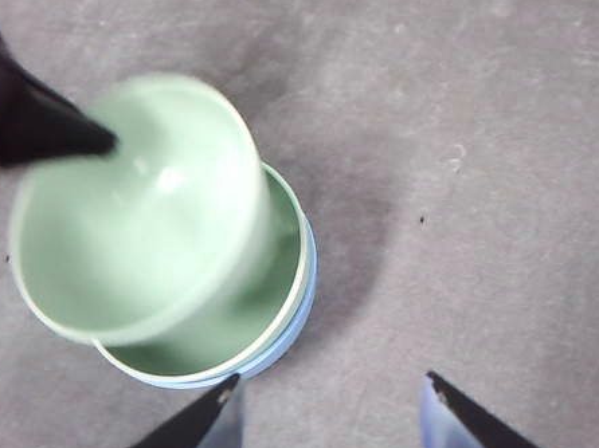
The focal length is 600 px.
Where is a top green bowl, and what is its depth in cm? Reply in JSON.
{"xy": [128, 239], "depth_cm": 34.6}
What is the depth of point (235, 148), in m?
0.321
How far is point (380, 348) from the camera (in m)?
0.360
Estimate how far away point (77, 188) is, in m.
0.329
